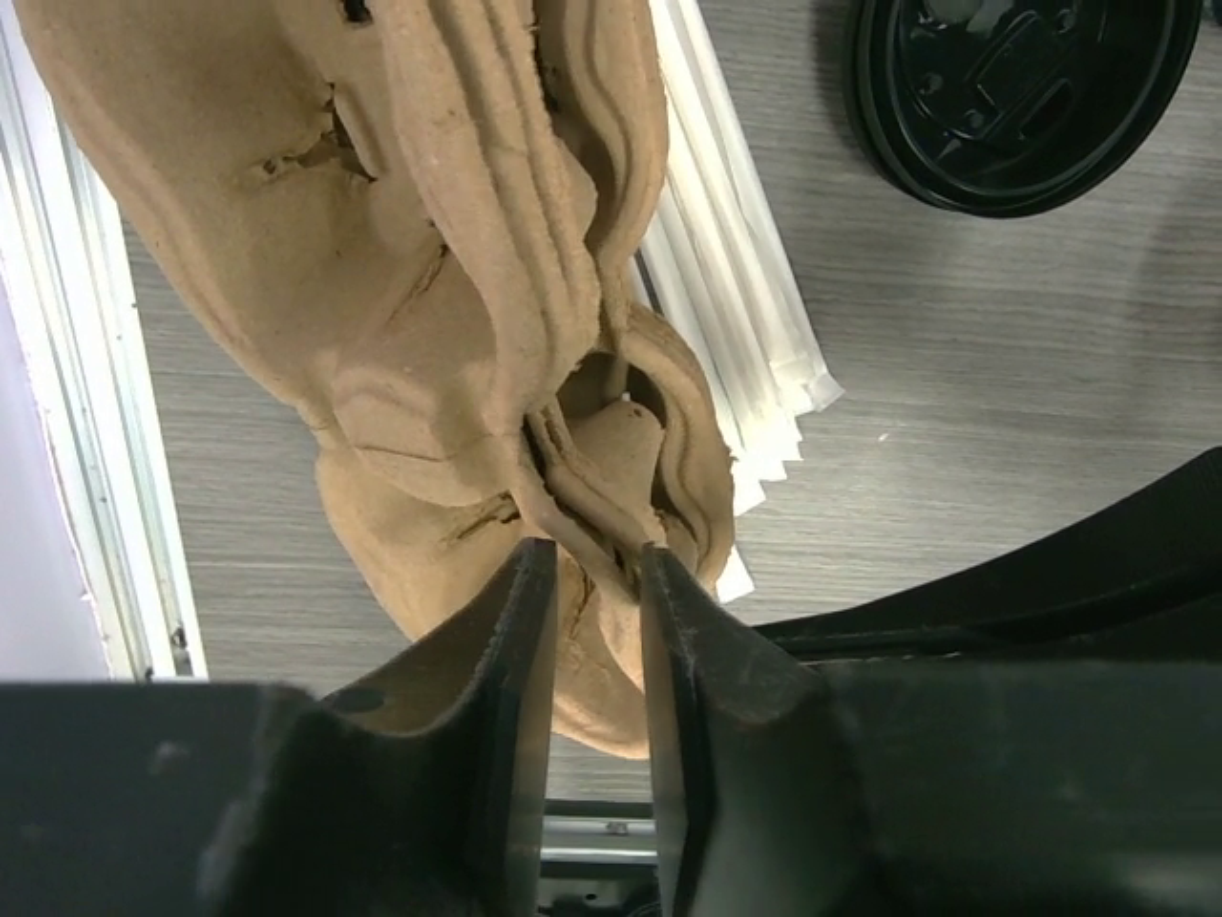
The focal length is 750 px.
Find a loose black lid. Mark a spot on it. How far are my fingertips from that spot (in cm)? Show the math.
Where the fingertips would meet: at (595, 554), depth ≈ 14.9 cm
Loose black lid: at (1022, 96), depth ≈ 21.3 cm
Forward = object depth − fingertip depth = 21.3 − 14.9 = 6.4 cm
Right of the fingertips ≈ 12.1 cm
Down from the fingertips ≈ -12.3 cm
Straight-line distance = √(forward² + right² + down²) = √(6.4² + 12.1² + (-12.3)²) = 18.4 cm
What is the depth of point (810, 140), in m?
0.235
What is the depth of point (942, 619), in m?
0.153
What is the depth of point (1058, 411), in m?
0.285
